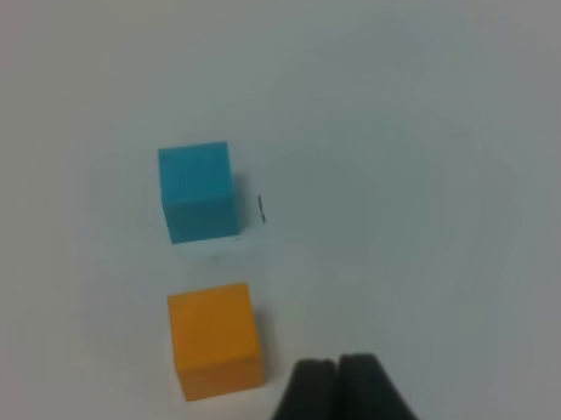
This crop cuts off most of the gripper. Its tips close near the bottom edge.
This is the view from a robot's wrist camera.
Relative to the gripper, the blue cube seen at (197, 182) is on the left.
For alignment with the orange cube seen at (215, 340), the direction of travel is left.
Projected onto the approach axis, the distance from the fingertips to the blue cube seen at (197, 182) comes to 28.3 centimeters.
